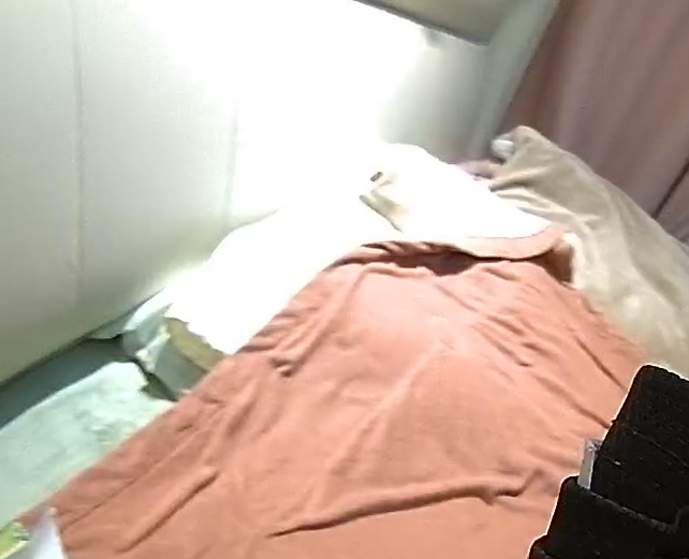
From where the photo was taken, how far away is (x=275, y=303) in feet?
2.21

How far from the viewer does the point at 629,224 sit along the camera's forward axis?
1.30m

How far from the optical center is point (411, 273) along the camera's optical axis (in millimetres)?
784

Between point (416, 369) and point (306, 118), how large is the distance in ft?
1.21

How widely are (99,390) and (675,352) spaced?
94.3 cm

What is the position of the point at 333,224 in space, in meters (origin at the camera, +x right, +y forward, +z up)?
(-0.015, 0.782, 0.064)

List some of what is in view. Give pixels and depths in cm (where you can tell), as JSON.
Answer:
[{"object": "cream padded headboard", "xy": [39, 134], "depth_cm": 47.1}, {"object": "elastic waistband", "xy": [678, 432]}, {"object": "rust-orange sheet", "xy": [350, 456], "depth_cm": 60.6}]

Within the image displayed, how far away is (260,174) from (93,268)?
25.4cm

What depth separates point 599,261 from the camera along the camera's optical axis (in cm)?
117.4

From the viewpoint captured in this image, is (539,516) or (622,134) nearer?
(539,516)

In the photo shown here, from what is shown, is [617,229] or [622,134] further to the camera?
[622,134]

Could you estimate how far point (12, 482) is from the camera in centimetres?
49.5

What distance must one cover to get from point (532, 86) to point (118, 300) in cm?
132.1

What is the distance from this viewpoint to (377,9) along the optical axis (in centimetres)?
95.7

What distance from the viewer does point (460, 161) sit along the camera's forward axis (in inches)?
61.09

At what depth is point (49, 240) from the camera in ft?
1.69

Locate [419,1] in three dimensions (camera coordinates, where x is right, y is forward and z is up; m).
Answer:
(0.095, 1.074, 0.484)

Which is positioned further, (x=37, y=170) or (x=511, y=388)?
(x=511, y=388)
